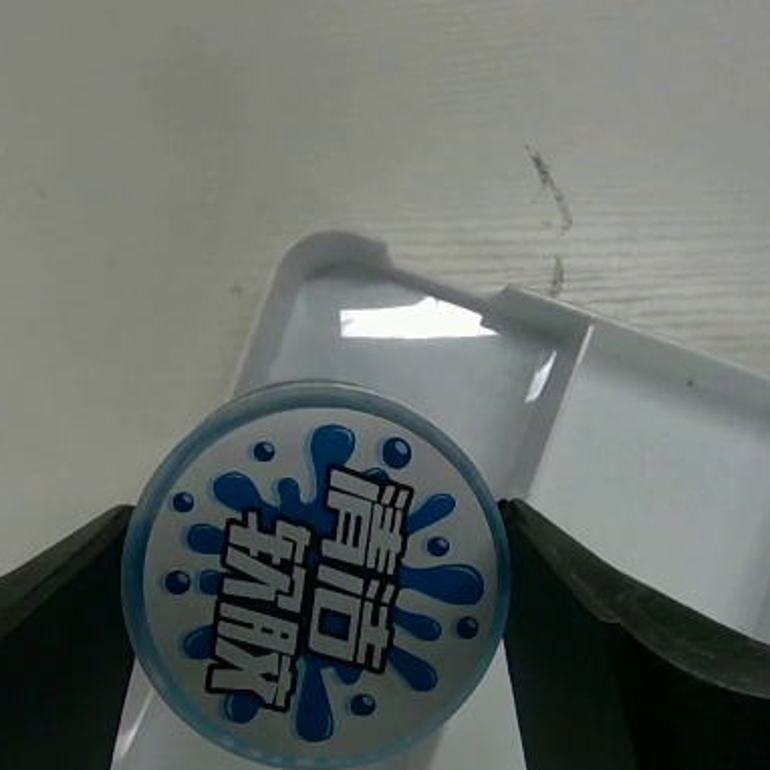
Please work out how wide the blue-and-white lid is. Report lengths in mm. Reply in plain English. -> 62 millimeters
